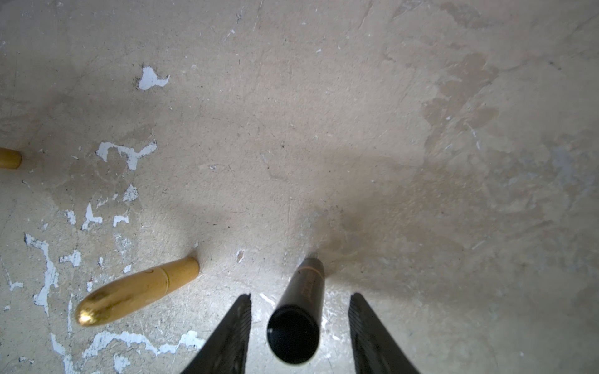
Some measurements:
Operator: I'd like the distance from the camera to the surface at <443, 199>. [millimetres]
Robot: 145 mm
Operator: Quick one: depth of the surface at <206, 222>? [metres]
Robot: 0.170 m
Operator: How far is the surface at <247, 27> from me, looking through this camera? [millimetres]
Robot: 181 mm
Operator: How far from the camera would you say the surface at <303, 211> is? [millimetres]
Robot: 159 mm
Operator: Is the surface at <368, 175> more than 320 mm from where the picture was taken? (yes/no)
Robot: no
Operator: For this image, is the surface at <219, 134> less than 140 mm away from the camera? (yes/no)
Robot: no
